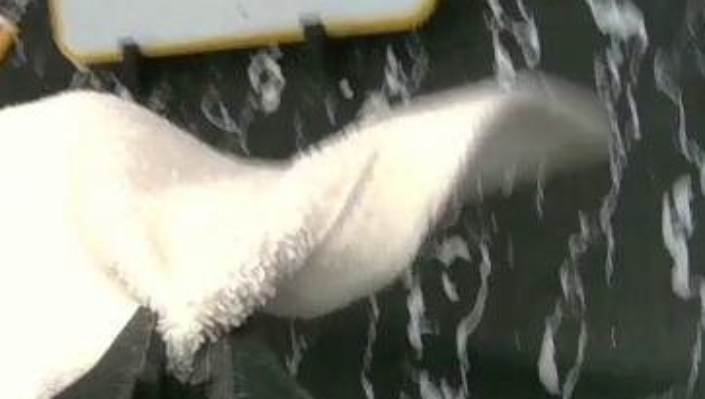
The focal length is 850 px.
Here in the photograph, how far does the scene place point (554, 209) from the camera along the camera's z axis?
0.447 metres

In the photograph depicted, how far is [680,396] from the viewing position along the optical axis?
389 mm

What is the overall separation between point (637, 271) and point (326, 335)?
163mm

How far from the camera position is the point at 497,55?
0.497 metres

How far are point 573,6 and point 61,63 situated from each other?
40.3 cm

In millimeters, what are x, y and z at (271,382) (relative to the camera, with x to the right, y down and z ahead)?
(-10, 22, 102)

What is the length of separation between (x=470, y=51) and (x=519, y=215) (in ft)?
0.358

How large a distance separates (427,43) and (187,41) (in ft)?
0.537

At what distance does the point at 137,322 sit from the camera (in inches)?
5.01

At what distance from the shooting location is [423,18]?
50.1 centimetres

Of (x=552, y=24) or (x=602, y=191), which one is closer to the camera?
(x=602, y=191)

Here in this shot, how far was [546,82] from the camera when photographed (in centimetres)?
47.8

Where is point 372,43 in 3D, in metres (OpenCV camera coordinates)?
(0.011, -0.097, 0.539)

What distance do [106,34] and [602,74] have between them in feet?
1.118

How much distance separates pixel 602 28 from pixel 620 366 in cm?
18.3

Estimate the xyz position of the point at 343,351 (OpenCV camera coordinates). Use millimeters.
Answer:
(-6, 83, 464)

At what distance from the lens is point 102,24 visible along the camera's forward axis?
0.599 meters

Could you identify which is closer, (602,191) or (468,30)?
(602,191)

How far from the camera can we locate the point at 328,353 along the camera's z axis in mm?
466

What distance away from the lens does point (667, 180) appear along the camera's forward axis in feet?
1.410
